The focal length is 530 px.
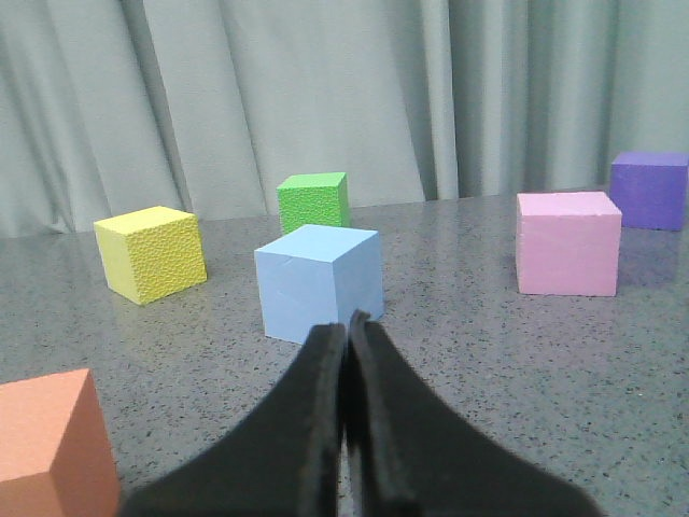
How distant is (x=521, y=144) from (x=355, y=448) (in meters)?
0.64

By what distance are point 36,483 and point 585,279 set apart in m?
0.33

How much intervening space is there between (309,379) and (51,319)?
0.39 meters

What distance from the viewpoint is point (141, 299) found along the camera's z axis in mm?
418

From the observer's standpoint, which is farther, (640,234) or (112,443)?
(640,234)

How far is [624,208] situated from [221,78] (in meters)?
0.44

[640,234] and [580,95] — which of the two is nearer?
[640,234]

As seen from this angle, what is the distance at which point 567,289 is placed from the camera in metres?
0.37

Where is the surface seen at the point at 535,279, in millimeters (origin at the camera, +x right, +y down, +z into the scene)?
(135, 32, 375)

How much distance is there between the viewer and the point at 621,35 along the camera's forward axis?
2.077ft

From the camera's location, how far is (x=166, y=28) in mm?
570

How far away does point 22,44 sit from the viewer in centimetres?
58.6

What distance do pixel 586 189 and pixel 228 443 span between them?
0.65 m

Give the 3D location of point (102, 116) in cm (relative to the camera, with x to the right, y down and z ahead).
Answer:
(-27.1, -13.1, 59.5)

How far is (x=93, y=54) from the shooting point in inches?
22.60

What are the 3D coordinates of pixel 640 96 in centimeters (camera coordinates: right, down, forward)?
(35.8, -16.8, 64.7)

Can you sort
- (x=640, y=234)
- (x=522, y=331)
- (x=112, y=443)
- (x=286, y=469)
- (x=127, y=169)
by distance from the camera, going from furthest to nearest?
(x=127, y=169)
(x=640, y=234)
(x=522, y=331)
(x=112, y=443)
(x=286, y=469)

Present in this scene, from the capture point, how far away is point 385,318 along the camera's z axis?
0.36 m

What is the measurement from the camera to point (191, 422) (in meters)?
0.27

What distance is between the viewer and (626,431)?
239mm

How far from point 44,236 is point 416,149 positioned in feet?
1.53

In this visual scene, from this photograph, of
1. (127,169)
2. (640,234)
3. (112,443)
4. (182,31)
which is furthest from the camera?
(127,169)

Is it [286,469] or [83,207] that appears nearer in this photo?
[286,469]
